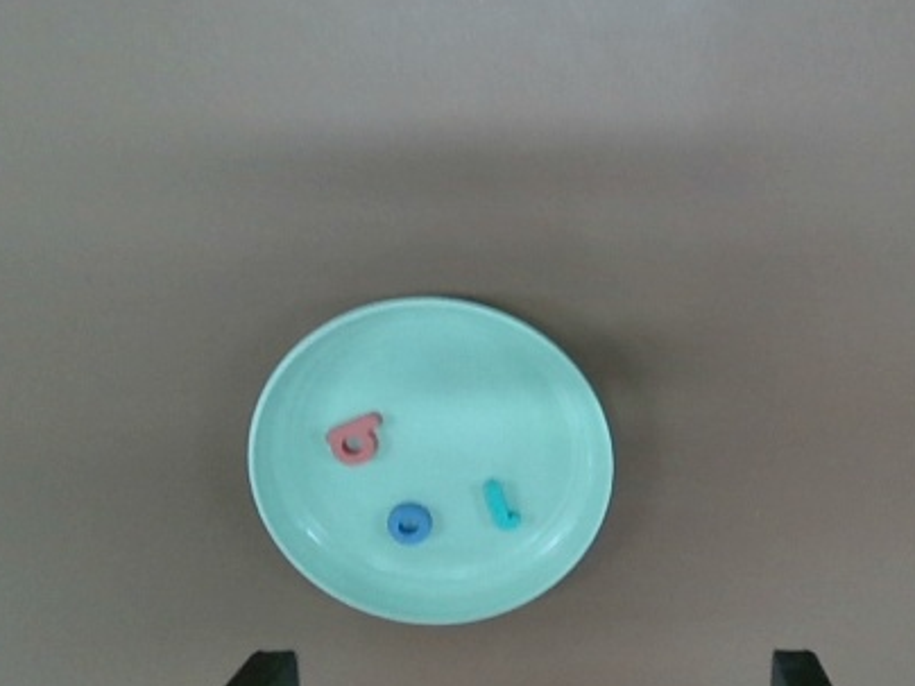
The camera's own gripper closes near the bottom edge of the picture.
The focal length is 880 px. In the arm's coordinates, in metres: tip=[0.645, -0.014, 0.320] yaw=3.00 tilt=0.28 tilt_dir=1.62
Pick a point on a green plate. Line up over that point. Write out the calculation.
Green plate: pixel (440, 510)
Going straight down, the gripper lands at: (535, 242)
Error right in the image: about -0.062 m
Error up in the image: about -0.155 m
Image right, in the arm's axes = (cos(yaw), sin(yaw)) = (cos(3.00), sin(3.00)) = (-0.990, 0.141)
Image up, in the arm's axes = (-sin(yaw), cos(yaw)) = (-0.141, -0.990)
Move = error right * image right + error up * image up = -0.062 * (-0.990, 0.141) + (-0.155) * (-0.141, -0.990) = (0.083, 0.145) m
New position = tip + move = (0.645, -0.014) + (0.083, 0.145) = (0.728, 0.131) m
Length of the move = sqrt(0.083^2 + 0.145^2) = 0.167 m
Lined up before moving (within 0.02 m)? 0.167 >= 0.02, so no
